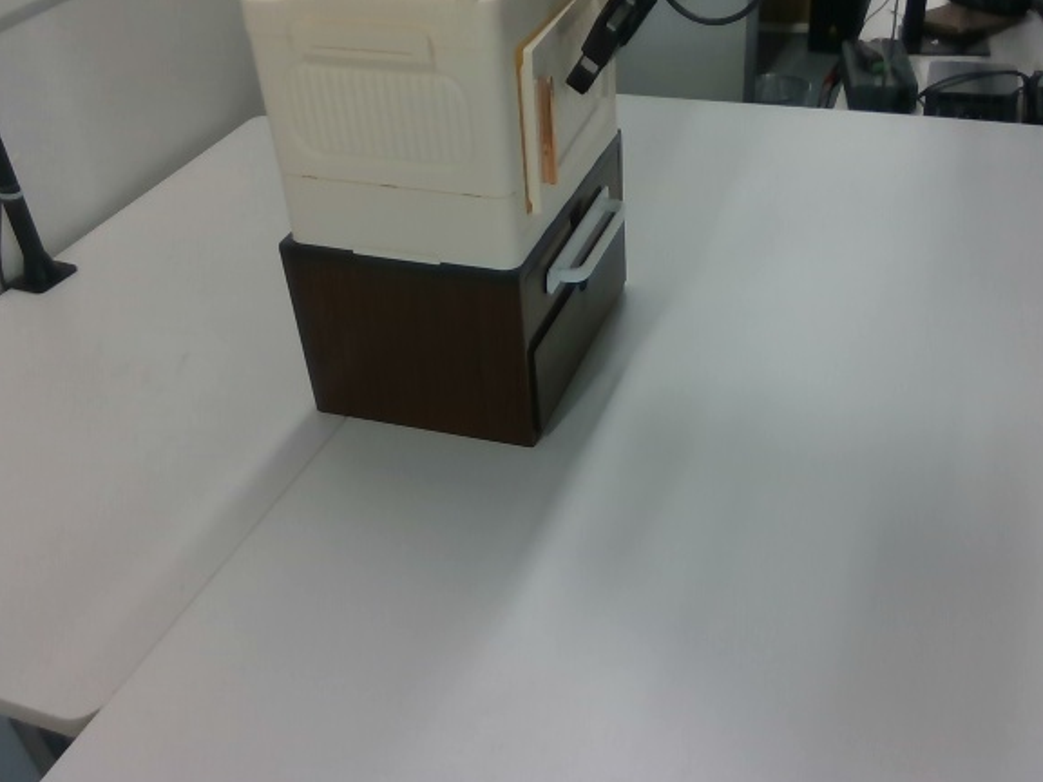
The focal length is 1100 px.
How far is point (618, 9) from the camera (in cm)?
94.6
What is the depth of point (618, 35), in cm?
94.4
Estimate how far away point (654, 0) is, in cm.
98.8
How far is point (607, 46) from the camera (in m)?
0.963
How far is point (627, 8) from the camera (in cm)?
94.8
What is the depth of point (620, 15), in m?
0.945
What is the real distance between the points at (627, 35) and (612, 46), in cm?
3.7
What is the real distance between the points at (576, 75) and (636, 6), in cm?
10.0
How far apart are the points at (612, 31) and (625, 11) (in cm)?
2.2
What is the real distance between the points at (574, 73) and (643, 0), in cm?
10.5
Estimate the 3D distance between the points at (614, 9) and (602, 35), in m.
0.026
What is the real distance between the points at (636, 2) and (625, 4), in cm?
1.0
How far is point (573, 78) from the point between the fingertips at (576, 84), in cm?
1.7
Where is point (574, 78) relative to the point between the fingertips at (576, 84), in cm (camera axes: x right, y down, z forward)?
-0.2, 0.0, -1.7
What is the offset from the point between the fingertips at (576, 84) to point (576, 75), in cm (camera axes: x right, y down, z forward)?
-0.1, -0.3, -2.0
